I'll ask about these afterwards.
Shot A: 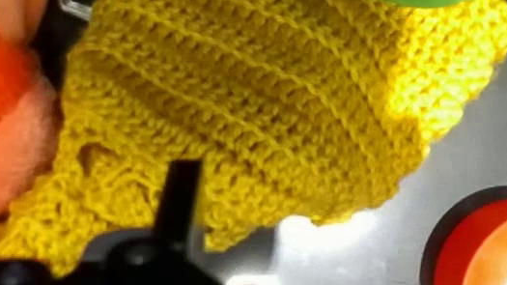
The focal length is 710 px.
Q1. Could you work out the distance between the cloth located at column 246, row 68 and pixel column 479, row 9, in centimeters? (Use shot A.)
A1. 11.4 cm

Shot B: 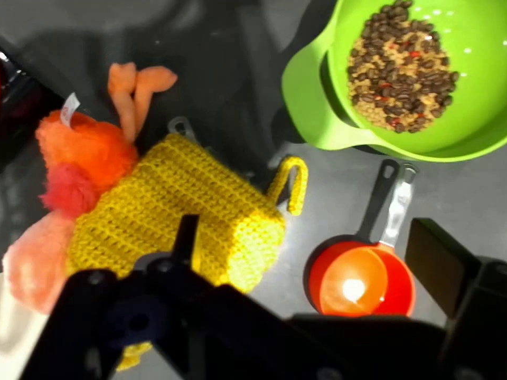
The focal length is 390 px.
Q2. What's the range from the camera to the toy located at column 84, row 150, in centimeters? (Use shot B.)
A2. 31.5 cm

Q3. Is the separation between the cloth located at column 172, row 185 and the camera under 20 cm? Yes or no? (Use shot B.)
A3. no

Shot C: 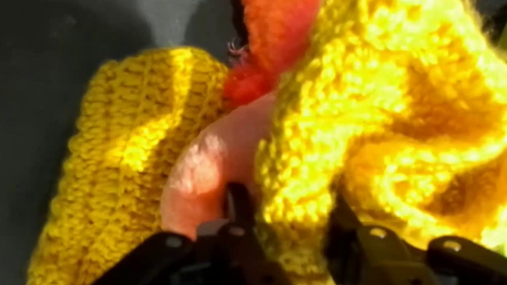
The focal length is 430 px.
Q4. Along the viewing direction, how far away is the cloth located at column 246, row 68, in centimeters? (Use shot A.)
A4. 28.4 cm

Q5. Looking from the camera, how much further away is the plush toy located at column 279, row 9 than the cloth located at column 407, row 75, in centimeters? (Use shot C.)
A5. 6.0 cm

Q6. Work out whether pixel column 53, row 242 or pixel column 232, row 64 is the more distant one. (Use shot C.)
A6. pixel column 232, row 64

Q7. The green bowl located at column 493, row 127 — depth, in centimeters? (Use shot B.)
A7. 36.0 cm

